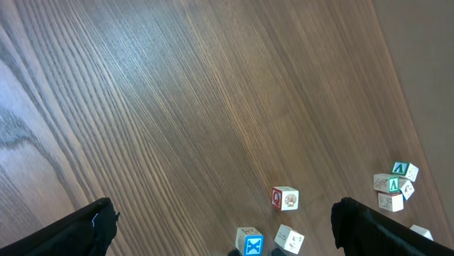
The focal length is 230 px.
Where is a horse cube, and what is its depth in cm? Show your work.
Location: (250, 241)
Endpoints: (235, 241), (263, 241)
Apparent size = 263 - 235 = 28 px
Real size ≈ 4.1 cm
Depth = focal length * real size / apparent size = 230 * 4.1 / 28 = 33.7 cm
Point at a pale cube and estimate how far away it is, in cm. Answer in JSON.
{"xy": [289, 238], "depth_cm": 35.3}
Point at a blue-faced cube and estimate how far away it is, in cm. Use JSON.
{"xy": [404, 169], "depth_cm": 45.6}
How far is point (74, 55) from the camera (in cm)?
28.2
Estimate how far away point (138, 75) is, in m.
0.31
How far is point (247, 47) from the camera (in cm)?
36.4
